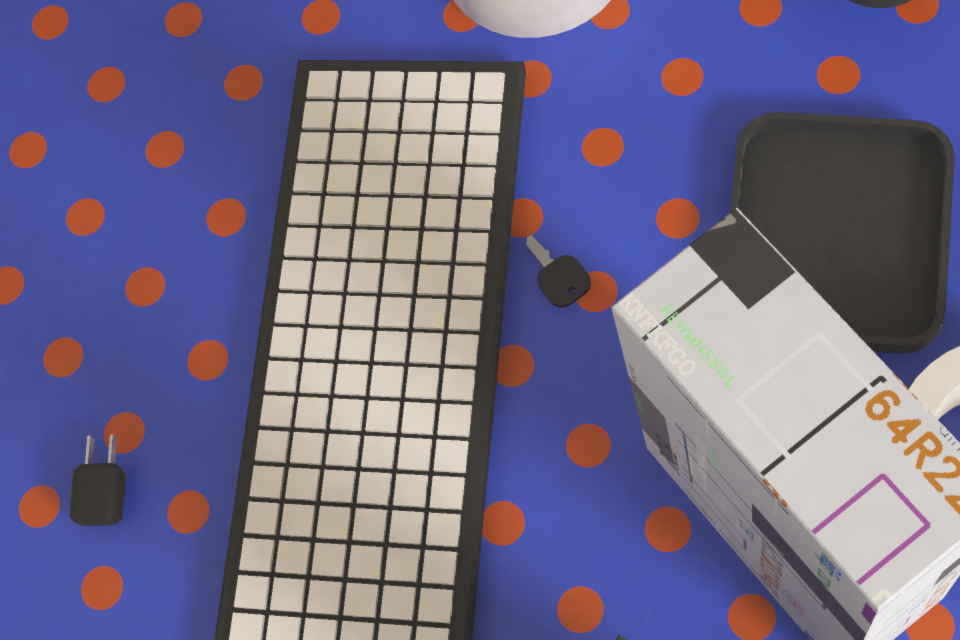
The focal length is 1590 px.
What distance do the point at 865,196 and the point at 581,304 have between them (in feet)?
0.521

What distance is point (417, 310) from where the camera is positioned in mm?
837

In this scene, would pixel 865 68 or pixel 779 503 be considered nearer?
pixel 779 503

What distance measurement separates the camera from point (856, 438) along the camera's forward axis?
0.574 m

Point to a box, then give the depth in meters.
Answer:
(793, 437), 0.577 meters

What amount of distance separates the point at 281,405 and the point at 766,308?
32.2 centimetres

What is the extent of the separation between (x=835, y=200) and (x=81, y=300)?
1.367ft

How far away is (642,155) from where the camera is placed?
0.864 metres

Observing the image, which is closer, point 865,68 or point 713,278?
point 713,278

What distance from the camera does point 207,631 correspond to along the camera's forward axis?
2.680ft

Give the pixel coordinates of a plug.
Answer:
[98, 489]

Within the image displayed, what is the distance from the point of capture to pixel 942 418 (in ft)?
2.597

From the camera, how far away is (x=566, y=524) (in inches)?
31.68

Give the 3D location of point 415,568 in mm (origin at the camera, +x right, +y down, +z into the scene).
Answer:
(-32, 124, 793)

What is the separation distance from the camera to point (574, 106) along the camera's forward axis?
2.886ft

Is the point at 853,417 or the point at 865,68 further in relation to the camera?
the point at 865,68

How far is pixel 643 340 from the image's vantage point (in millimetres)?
599

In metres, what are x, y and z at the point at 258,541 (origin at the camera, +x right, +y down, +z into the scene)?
(-0.113, 0.113, 0.810)

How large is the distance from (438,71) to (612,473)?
0.246 meters
